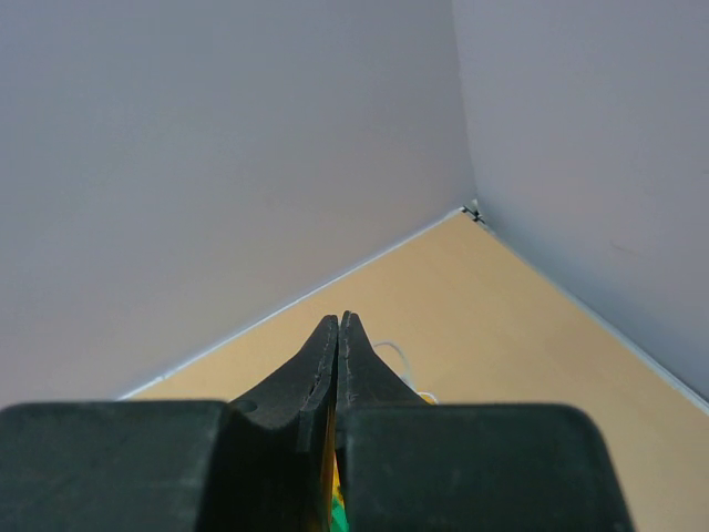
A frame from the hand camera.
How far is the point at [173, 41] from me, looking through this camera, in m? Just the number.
0.402
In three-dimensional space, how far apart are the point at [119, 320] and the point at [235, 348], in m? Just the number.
0.157
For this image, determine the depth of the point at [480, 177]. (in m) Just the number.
0.661
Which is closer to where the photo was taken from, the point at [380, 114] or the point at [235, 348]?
point at [380, 114]
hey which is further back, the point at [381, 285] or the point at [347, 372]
point at [381, 285]
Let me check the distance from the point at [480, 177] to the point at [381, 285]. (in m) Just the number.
0.223
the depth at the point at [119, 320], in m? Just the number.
0.557
